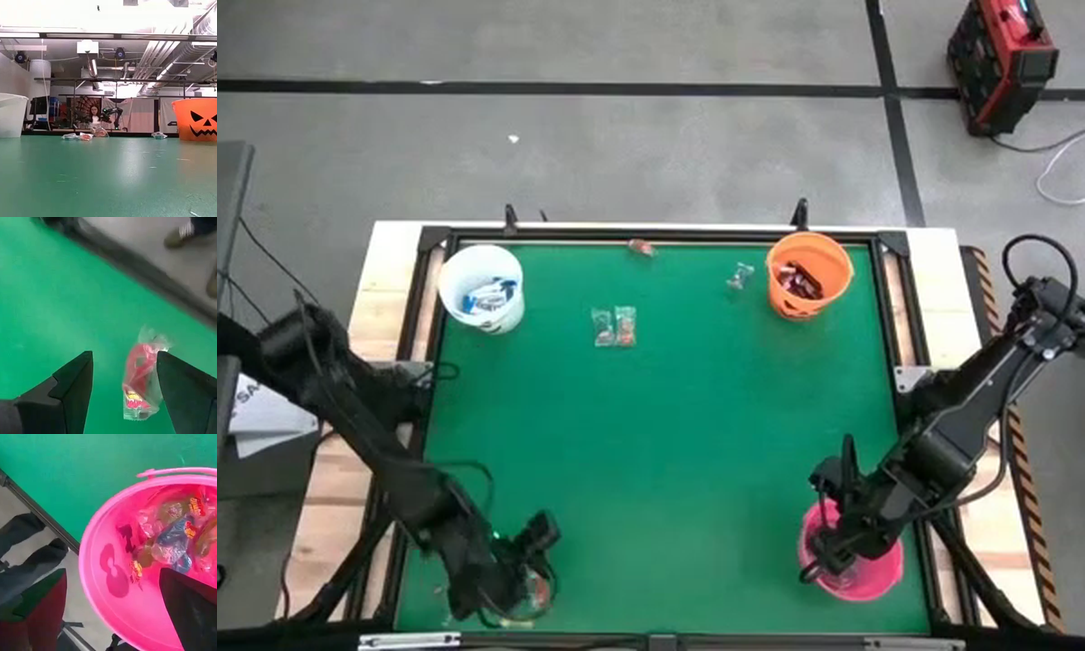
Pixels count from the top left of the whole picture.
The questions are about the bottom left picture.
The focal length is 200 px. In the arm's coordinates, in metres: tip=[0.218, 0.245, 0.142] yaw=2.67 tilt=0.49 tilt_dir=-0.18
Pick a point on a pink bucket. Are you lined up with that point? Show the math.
Pink bucket: pixel (106, 584)
Going straight down, the gripper lands at: (165, 504)
Offset right in the image ≈ -0.027 m
Offset up in the image ≈ -0.054 m
Image right, in the arm's axes = (cos(yaw), sin(yaw)) = (cos(2.67), sin(2.67)) = (-0.891, 0.454)
Image up, in the arm's axes = (-sin(yaw), cos(yaw)) = (-0.454, -0.891)
Move = offset right × image right + offset up × image up = -0.027 × (-0.891, 0.454) + (-0.054) × (-0.454, -0.891) = (0.049, 0.036) m
Target = tip + move = (0.218, 0.245) + (0.049, 0.036) = (0.267, 0.281) m
Length of the move = √(0.049² + 0.036²) = 0.061 m
Lined up (within 0.02 m)? 0.061 ≥ 0.02, so no
